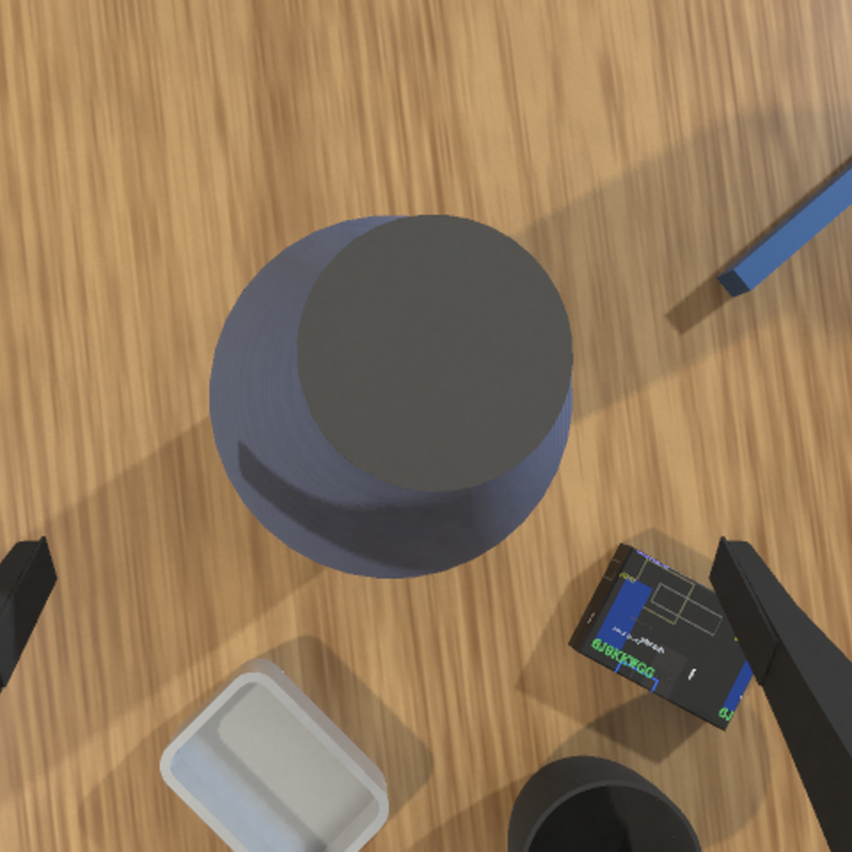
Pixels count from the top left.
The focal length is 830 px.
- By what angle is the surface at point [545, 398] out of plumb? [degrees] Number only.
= 90
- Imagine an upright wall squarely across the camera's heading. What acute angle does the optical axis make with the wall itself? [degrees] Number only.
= 7
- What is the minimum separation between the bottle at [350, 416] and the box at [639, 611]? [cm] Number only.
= 7
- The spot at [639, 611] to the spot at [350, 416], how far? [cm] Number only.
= 23
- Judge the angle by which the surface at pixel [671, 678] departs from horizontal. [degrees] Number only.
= 0
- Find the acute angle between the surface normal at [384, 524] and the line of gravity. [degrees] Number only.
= 64
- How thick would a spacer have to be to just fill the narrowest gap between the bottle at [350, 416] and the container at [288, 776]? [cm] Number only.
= 6
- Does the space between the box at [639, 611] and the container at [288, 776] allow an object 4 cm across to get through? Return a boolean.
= true
